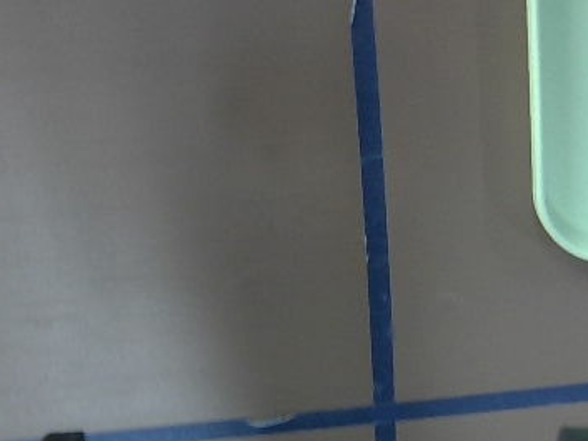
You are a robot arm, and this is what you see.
Range to the surface at 355,120?
A) 23cm B) 33cm
B)
What's the distance to the surface at 229,50 from the camera position?
A) 247cm B) 63cm C) 125cm D) 32cm
D)
Range to the surface at 460,265?
A) 17cm B) 35cm
B)
